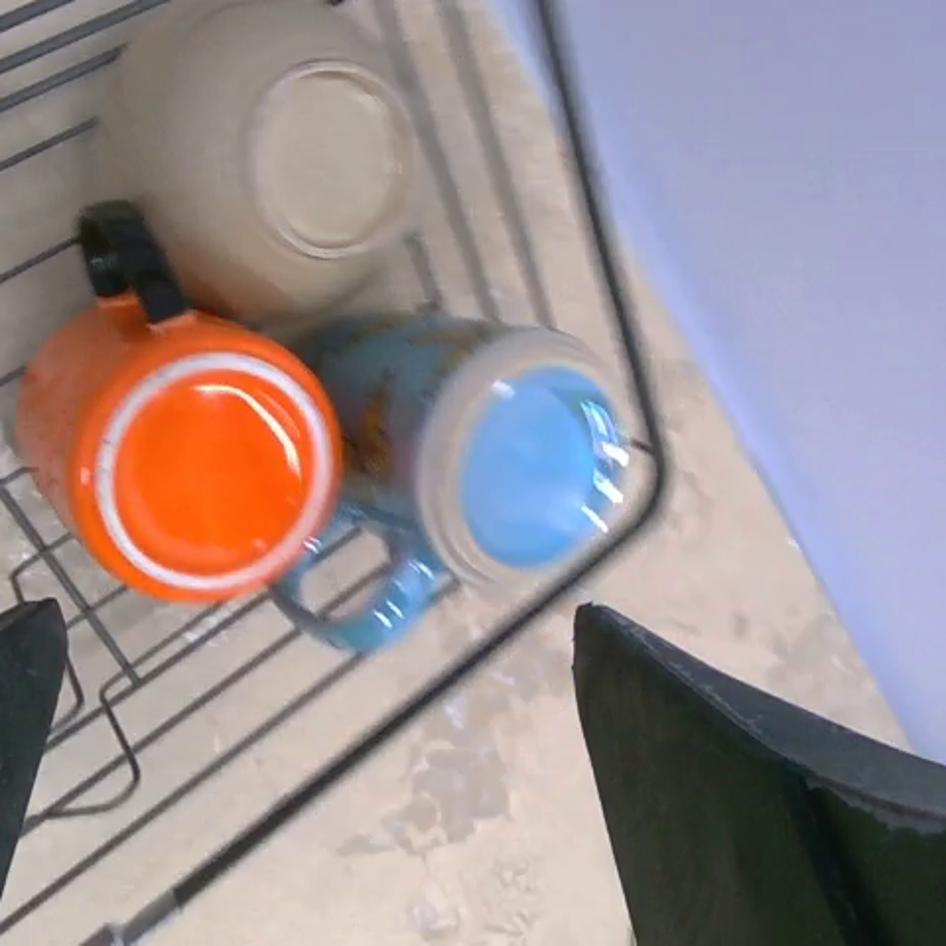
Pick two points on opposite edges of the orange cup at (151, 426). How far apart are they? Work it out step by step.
Actual size ≈ 7.3 cm
Endpoints: (65, 520), (243, 327)
Apparent size = √((243 - 65)² + (520 - 327)²) = 263 px
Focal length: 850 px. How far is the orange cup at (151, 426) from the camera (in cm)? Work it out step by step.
Distance from the camera = focal length × actual size / apparent size = 850 × 7.3 / 263 = 23.6 cm
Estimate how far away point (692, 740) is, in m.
0.10
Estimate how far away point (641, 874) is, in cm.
11.2
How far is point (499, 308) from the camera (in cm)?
41.8
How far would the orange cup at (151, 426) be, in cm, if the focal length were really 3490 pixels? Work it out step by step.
Distance from the camera = focal length × actual size / apparent size = 3490 × 7.3 / 263 = 96.9 cm
